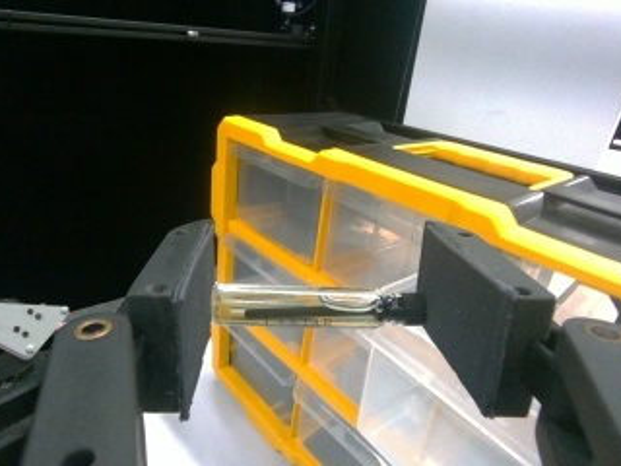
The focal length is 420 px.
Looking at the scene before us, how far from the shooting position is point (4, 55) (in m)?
0.838

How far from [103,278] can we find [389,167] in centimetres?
114.5

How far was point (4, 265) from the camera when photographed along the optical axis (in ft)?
3.219

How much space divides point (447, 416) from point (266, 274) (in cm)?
18.2

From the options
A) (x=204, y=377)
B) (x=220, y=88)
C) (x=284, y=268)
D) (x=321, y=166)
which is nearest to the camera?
(x=321, y=166)

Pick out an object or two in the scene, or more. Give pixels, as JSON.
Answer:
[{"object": "small clear glass vial", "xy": [295, 303]}]

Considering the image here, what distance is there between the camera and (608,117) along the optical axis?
147.5 cm

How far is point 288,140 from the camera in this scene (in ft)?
1.148

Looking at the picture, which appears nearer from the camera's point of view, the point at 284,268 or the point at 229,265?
the point at 284,268

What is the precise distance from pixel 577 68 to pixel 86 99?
1547 millimetres

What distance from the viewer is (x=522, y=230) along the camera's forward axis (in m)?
0.219

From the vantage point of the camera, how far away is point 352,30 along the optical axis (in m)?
1.558

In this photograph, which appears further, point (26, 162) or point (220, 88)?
point (220, 88)

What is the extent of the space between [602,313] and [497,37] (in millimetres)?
1684

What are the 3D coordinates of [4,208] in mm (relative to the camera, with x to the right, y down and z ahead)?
(-720, -57, 936)

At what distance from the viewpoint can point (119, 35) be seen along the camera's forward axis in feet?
3.203

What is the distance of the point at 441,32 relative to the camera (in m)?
1.711

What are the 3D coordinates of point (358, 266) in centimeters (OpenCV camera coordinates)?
(3.4, 2.5, 31.3)
